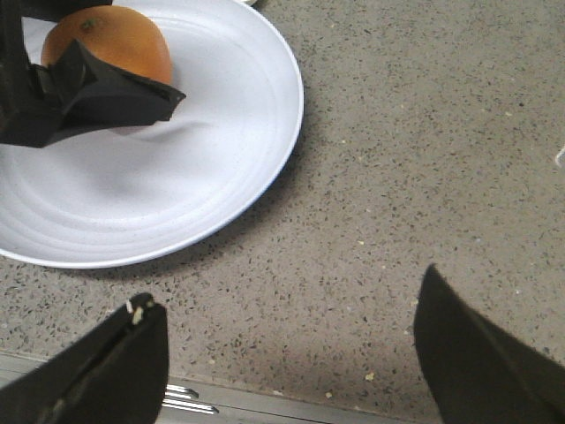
What distance separates point 147,54 from the camera? I'd estimate 25.3cm.
If I'm looking through this camera, how far away is point 177,47? I'd estimate 32.4cm.
Calculate the distance from point 147,54 to point 445,383. They're about 22.9cm apart.
